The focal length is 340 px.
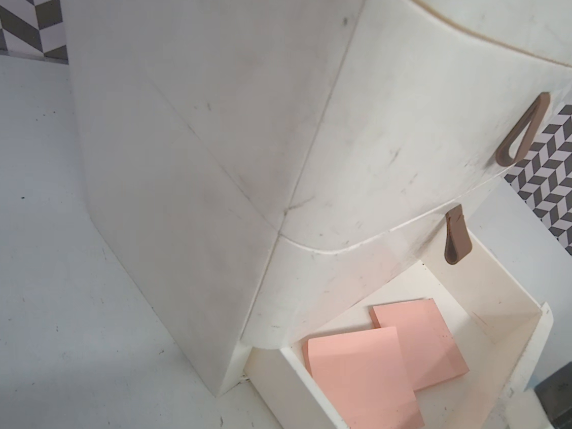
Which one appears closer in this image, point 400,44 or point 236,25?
point 400,44

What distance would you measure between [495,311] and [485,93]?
0.272m

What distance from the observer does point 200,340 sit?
0.698ft

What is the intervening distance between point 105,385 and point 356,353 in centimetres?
17.1

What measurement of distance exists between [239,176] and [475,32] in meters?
0.086

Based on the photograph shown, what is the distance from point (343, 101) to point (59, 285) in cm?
23.6

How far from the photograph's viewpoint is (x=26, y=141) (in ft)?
1.069

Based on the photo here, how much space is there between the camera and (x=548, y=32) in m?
0.113

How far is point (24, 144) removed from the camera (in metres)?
0.323

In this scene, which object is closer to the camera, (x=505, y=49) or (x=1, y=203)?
(x=505, y=49)

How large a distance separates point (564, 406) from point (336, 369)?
15.7cm

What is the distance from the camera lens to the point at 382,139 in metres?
0.100

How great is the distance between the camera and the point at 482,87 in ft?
0.371

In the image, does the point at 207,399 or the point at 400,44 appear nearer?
the point at 400,44

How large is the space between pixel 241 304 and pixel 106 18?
12.5 cm

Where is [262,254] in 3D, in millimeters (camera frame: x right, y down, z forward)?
(-8, 16, 138)

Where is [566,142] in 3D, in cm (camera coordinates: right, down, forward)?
(55.7, -13.9, 59.9)

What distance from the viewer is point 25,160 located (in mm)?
312

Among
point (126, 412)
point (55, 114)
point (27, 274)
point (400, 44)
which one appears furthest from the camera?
point (55, 114)

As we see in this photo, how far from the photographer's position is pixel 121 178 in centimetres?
22.2

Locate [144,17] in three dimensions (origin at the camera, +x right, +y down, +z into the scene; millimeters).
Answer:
(-48, -66, 148)

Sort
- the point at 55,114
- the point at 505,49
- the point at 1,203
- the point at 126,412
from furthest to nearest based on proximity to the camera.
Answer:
the point at 55,114 → the point at 1,203 → the point at 126,412 → the point at 505,49

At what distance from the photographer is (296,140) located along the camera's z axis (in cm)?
10.7
